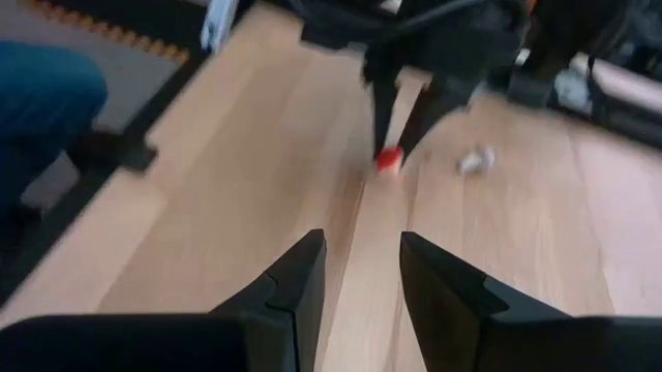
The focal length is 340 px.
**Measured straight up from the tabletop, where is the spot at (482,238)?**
It's 0 cm up.

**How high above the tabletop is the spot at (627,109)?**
It's 2 cm up.

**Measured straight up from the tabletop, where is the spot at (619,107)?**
It's 2 cm up.

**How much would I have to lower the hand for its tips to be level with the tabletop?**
The tips are 13 cm up.

